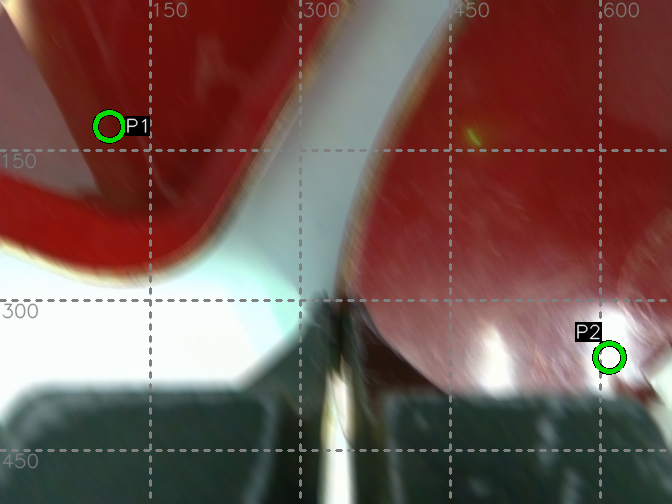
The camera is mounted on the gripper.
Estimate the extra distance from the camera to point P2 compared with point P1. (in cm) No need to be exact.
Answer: 4 centimetres
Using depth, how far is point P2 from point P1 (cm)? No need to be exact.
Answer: 18 centimetres
